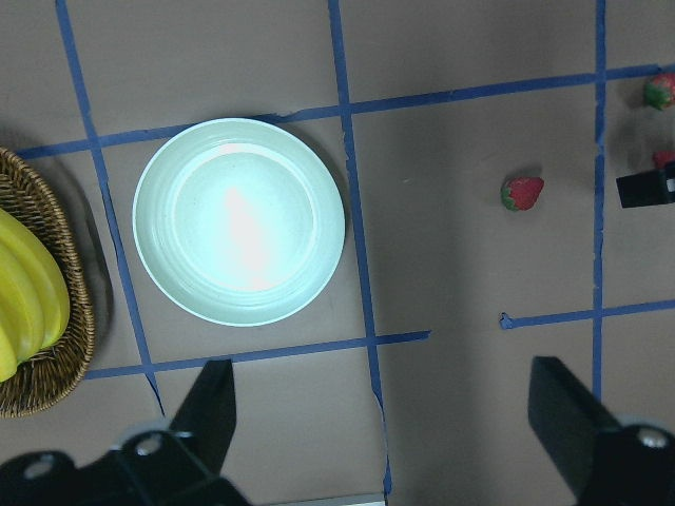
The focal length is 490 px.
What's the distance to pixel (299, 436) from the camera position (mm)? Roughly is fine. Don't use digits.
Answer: five hundred forty-nine millimetres
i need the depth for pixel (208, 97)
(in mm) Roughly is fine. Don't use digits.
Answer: four hundred fifty-three millimetres
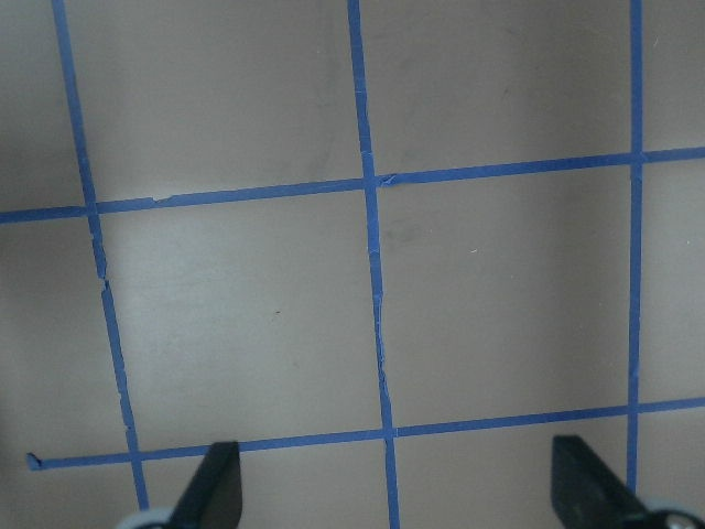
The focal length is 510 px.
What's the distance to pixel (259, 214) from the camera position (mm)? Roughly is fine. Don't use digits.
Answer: four hundred fifty-four millimetres
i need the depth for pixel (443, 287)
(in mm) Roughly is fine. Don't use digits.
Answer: four hundred seventy millimetres
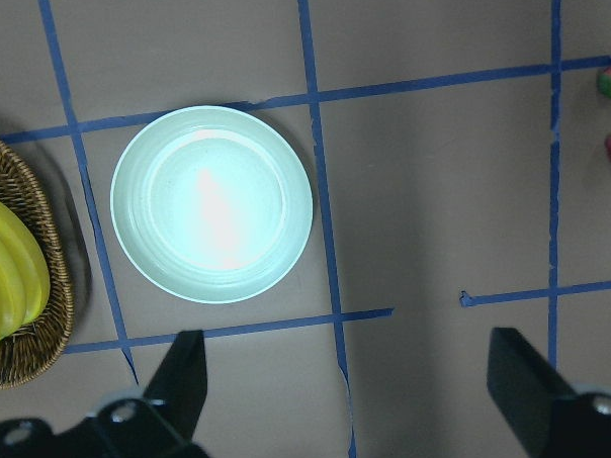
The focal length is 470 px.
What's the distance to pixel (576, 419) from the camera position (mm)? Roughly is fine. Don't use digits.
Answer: ninety-eight millimetres
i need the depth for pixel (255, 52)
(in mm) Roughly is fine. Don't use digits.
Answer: four hundred fifty millimetres
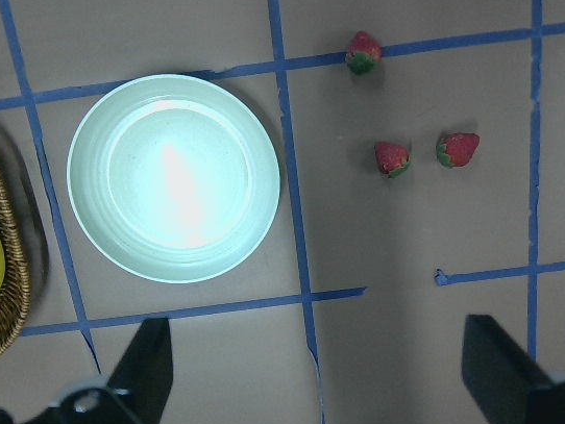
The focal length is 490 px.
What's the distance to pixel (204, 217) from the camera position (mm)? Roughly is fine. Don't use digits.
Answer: four hundred eighty millimetres
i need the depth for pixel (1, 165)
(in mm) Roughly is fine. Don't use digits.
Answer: four hundred sixty-nine millimetres
